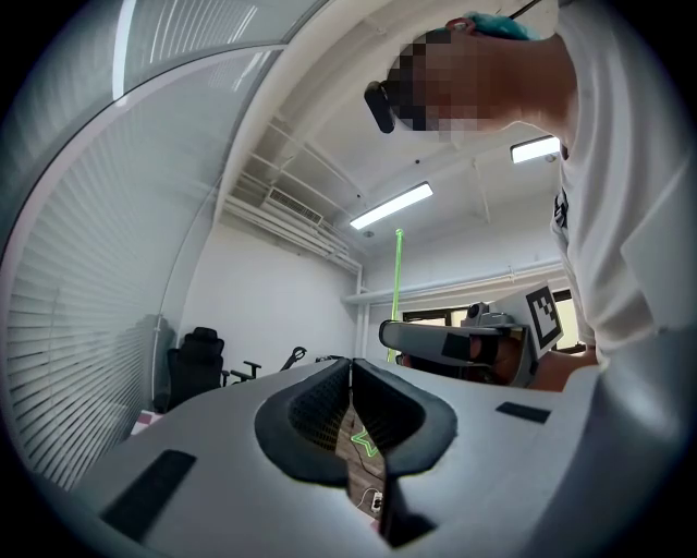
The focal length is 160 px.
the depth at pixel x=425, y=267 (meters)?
3.125m

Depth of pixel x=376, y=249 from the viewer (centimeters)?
398.2cm

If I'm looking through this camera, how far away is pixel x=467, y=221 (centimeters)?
271.9cm

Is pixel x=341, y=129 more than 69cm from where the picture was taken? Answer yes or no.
Yes

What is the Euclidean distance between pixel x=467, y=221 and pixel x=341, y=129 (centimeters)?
273.8cm

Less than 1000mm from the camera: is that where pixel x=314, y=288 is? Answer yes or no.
No

